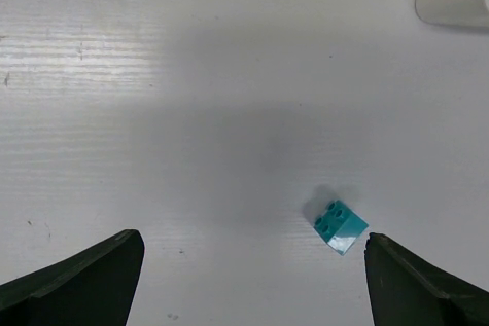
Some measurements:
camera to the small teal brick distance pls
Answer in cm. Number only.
31
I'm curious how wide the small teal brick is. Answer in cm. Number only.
4
